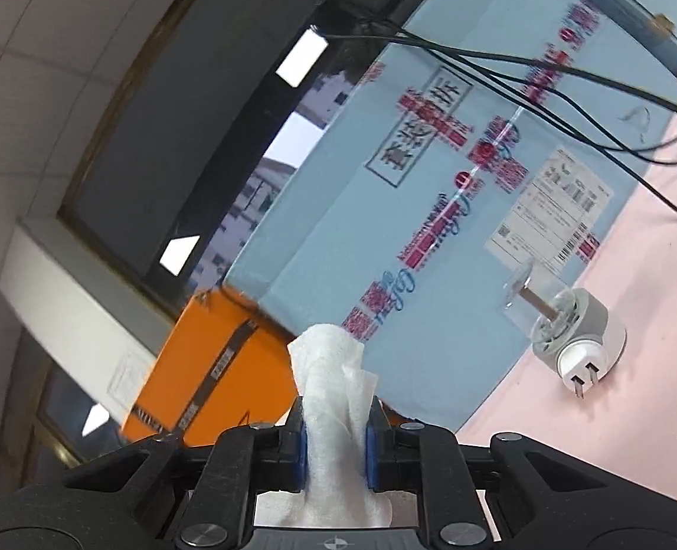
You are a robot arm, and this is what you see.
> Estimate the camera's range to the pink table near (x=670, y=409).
6.7 inches
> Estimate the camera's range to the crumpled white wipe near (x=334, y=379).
4.8 inches
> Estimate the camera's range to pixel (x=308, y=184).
17.1 inches
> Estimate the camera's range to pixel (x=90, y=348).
81.7 inches
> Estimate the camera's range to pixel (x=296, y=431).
4.0 inches
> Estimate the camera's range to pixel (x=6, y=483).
117.6 inches
